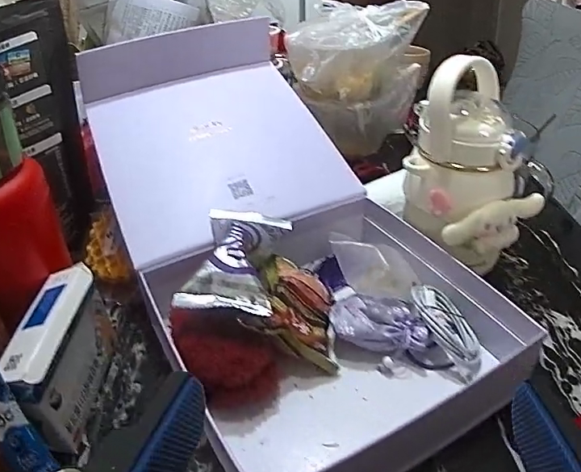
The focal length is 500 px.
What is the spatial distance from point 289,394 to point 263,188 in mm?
188

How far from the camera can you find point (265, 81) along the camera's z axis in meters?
0.541

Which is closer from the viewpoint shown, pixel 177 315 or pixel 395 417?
pixel 395 417

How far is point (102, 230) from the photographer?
0.461 m

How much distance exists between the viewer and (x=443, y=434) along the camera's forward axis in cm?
29.0

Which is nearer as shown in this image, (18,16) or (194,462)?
(194,462)

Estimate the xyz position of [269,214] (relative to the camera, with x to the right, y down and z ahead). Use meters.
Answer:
(-0.019, -0.019, 0.432)

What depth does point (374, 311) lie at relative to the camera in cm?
36.4

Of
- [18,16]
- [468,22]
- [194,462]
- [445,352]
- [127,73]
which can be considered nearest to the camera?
[194,462]

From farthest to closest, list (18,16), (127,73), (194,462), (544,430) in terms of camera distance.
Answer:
1. (127,73)
2. (18,16)
3. (194,462)
4. (544,430)

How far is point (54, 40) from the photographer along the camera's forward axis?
1.341ft

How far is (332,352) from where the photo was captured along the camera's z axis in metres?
0.374

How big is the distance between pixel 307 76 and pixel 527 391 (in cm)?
50.4

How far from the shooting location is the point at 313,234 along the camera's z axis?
17.90 inches

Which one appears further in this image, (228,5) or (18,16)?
(228,5)

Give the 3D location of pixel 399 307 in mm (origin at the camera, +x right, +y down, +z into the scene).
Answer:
(82, 54, 370)

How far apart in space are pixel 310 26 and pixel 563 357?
455 mm

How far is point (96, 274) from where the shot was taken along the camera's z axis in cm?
45.1

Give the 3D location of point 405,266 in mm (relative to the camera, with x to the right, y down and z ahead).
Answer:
(96, 26, 405)

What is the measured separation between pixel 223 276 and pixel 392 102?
1.288 ft

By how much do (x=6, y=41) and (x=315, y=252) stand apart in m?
0.361

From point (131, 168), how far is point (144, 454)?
1.284 ft

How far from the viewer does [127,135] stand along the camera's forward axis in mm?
466
